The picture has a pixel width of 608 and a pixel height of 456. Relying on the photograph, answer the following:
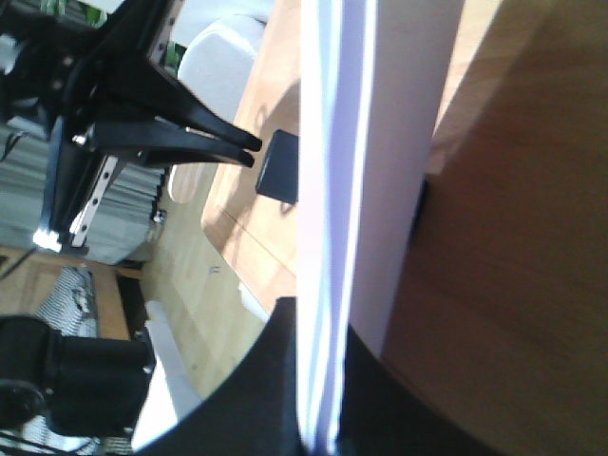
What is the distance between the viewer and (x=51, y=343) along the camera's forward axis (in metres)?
0.457

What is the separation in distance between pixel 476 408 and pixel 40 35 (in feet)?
0.831

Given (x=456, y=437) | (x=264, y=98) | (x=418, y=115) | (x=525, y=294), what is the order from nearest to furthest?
(x=456, y=437) → (x=418, y=115) → (x=525, y=294) → (x=264, y=98)

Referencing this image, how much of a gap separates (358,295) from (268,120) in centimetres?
37.3

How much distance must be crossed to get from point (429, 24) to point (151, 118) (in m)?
0.143

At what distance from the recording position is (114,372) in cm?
46.8

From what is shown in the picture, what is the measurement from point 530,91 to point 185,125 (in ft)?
0.504

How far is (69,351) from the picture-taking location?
0.458 m

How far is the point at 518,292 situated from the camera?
18.3cm

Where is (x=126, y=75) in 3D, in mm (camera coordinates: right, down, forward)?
(-82, -64, 221)

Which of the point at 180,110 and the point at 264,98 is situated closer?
the point at 180,110

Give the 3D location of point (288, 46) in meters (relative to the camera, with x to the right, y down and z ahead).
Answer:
(-0.015, -0.163, 0.461)

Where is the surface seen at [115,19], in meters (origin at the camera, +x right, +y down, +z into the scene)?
(-0.091, -0.094, 0.230)

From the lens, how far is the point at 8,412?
0.421 m

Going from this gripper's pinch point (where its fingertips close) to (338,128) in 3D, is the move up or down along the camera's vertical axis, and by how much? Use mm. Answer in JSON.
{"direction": "up", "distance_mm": 44}

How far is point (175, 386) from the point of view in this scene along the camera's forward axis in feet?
1.481

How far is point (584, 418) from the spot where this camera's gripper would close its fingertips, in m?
0.102

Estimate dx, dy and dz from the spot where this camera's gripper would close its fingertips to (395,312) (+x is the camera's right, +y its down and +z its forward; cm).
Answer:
(4.6, 2.0, 11.9)

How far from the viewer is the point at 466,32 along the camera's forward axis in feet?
0.829

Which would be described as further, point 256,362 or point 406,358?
point 406,358

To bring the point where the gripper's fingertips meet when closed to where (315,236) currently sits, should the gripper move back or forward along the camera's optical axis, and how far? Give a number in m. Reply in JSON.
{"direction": "back", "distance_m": 0.038}

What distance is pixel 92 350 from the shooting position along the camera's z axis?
470mm

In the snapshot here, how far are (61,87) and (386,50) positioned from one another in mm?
186

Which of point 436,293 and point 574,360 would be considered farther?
point 436,293

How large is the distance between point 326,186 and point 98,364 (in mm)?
461

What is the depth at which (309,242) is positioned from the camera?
0.085 metres

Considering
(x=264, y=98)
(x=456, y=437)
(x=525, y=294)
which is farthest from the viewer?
(x=264, y=98)
